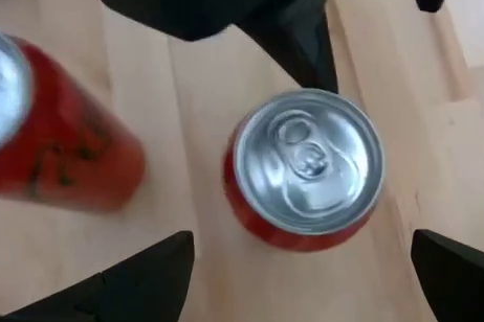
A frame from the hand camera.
vertical distance from gripper axis to the can @ (x=304, y=157) (end-effector frame)? Give it in m.
=> Up by 0.024m.
How far is the can @ (x=304, y=157) in front of your fingers, counting only the gripper's forward direction? Give it in m.
=> 0.016m.
